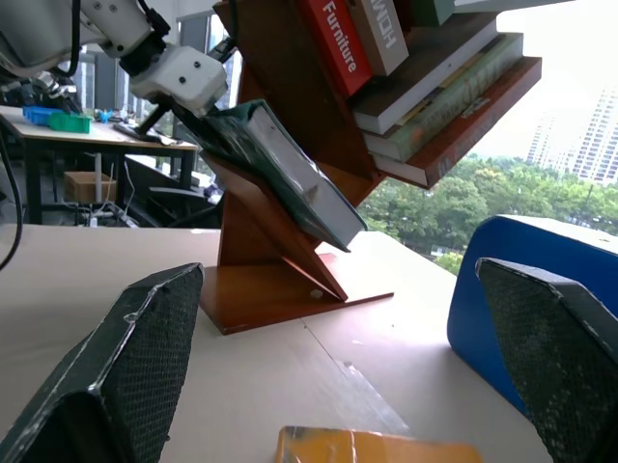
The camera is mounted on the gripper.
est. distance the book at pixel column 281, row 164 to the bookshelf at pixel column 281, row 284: 233mm
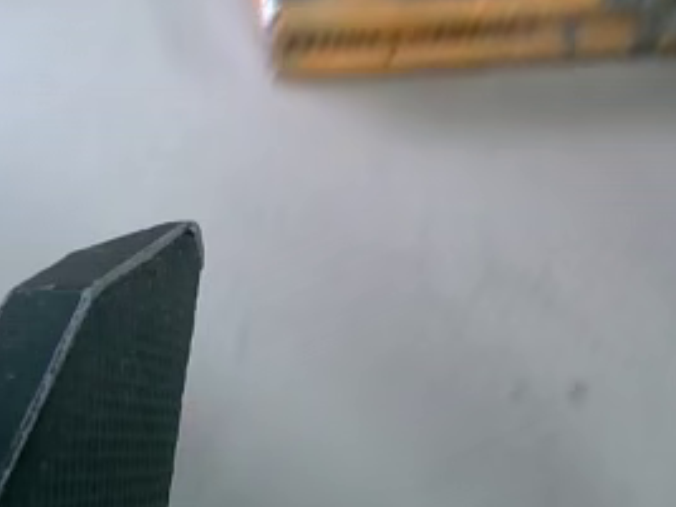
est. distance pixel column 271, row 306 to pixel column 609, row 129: 85mm
